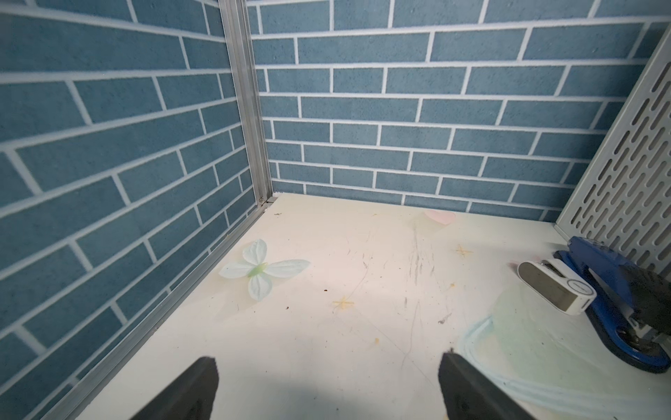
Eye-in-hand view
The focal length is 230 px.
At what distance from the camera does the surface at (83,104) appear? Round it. 22 centimeters
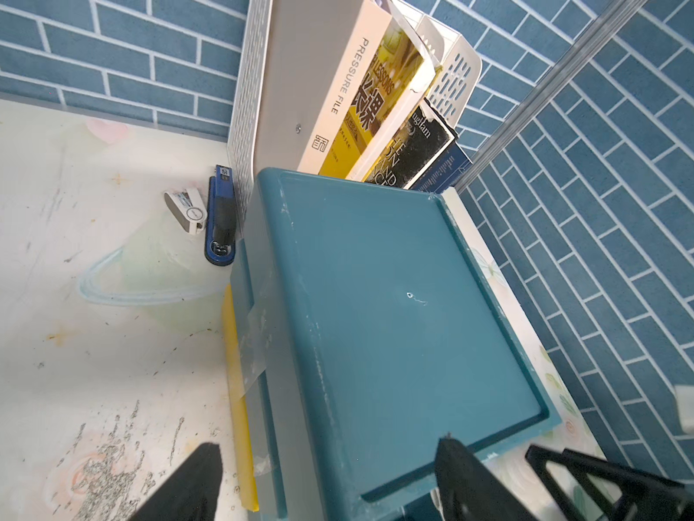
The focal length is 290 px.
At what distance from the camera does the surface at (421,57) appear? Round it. 32 centimeters
